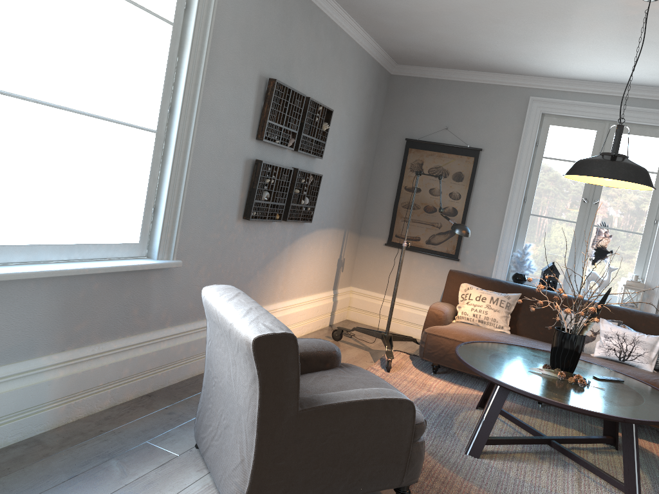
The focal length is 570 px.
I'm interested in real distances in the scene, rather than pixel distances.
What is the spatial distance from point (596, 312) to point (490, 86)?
321 centimetres

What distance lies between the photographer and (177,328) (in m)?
3.44

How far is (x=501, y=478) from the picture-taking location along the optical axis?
2.97 m

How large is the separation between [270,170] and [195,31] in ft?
3.77

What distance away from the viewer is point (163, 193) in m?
3.10

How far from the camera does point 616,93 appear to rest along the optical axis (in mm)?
5173

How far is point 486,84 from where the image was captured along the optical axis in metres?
5.64

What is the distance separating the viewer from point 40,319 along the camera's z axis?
2512 millimetres

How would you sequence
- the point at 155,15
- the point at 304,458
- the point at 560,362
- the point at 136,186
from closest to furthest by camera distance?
the point at 304,458
the point at 155,15
the point at 136,186
the point at 560,362

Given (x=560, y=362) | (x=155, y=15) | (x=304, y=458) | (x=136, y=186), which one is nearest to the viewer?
(x=304, y=458)

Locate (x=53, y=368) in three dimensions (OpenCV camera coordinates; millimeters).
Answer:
(-1259, 569, 2599)

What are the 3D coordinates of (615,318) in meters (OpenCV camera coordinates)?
(2.34, 0.62, 4.66)

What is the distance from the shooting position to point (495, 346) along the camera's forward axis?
12.8 ft

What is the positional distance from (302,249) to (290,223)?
381 mm

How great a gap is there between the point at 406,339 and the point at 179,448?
2.71m

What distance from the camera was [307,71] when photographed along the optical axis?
430cm

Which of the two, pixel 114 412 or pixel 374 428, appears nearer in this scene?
pixel 374 428

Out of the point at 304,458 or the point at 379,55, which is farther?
the point at 379,55

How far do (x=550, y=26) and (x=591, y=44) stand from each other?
430 millimetres

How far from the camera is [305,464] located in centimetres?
215

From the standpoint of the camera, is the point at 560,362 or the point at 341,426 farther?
the point at 560,362

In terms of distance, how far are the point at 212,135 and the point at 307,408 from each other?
1.88 meters

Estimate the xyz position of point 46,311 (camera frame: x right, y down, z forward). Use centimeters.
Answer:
(-126, 30, 253)
